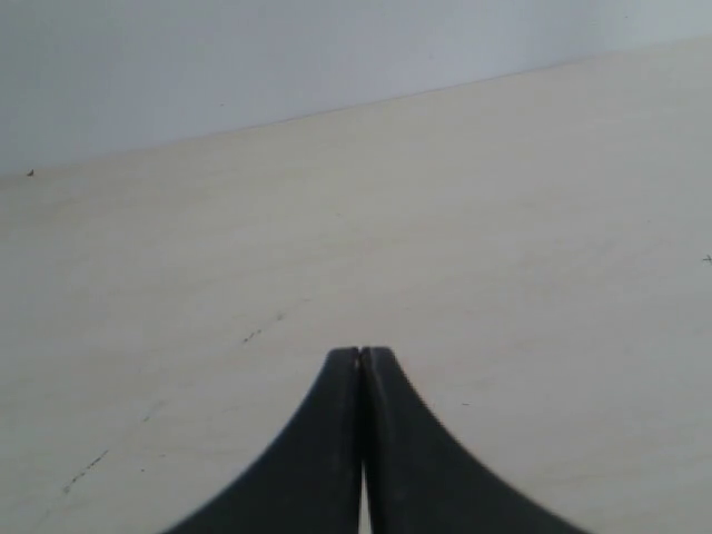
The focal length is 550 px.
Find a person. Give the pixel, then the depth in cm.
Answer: I can't find the person in this picture.
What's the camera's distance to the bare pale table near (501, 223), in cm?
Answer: It's about 44.6 cm away.
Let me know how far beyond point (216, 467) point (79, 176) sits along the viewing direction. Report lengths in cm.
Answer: Close to 32.1 cm.
